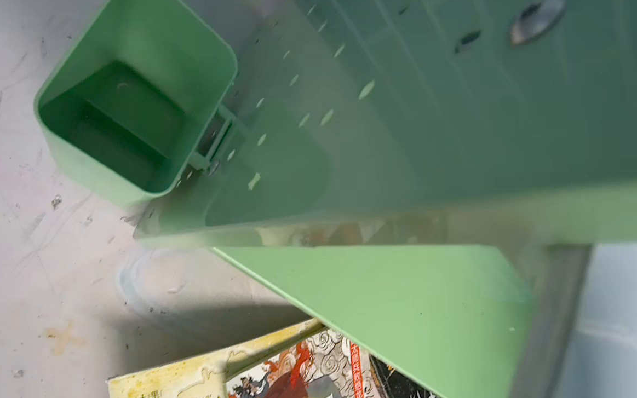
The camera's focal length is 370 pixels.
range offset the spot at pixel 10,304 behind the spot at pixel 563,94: 0.170 m
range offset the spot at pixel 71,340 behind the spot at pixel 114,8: 0.041 m
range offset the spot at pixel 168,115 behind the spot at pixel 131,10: 0.063 m
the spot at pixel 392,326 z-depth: 0.244 m
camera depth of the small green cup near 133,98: 0.269 m
